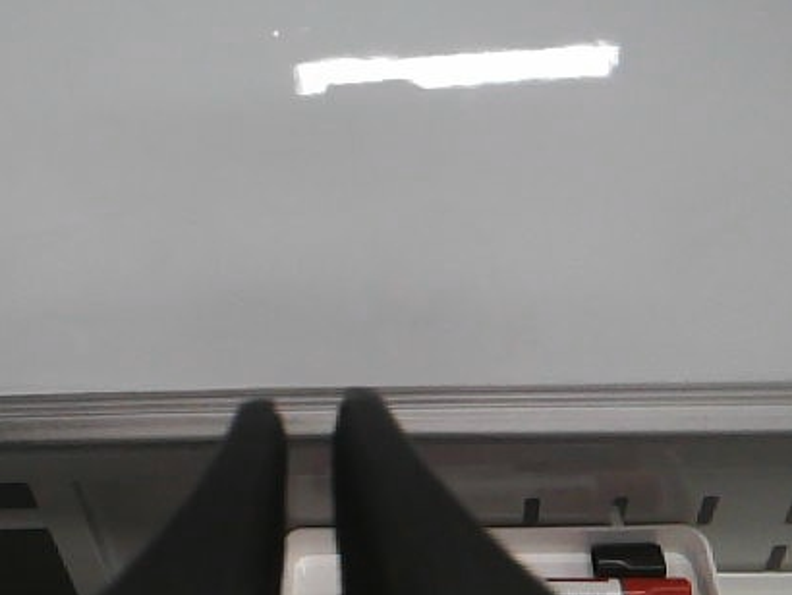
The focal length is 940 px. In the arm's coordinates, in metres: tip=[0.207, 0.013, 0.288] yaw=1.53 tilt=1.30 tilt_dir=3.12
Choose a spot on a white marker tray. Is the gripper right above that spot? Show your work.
White marker tray: at (308, 580)
Where the gripper would land: (318, 464)
Offset right in the picture ≈ -0.031 m
Offset up in the picture ≈ 0.184 m, ignoring height (the point only appears below the landing spot because of the viewpoint)
Picture right, in the arm's axes = (cos(yaw), sin(yaw)) = (cos(1.53), sin(1.53)) = (0.041, 0.999)
Picture up, in the arm's axes = (-sin(yaw), cos(yaw)) = (-0.999, 0.041)
Move = offset right × picture right + offset up × picture up = -0.031 × (0.041, 0.999) + 0.184 × (-0.999, 0.041) = (-0.185, -0.023) m
Target = tip + move = (0.207, 0.013) + (-0.185, -0.023) = (0.022, -0.010) m
Length of the move = √((-0.185)² + (-0.023)²) = 0.186 m
Lined up (within 0.02 m)? 0.186 ≥ 0.02, so no
